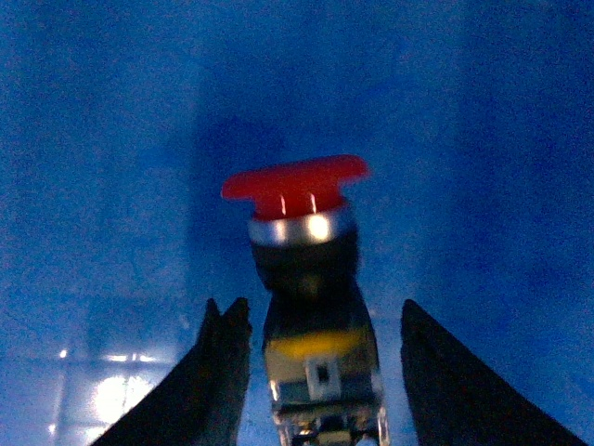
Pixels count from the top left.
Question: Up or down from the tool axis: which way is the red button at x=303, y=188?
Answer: up

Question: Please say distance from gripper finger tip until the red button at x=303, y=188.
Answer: 3.4cm

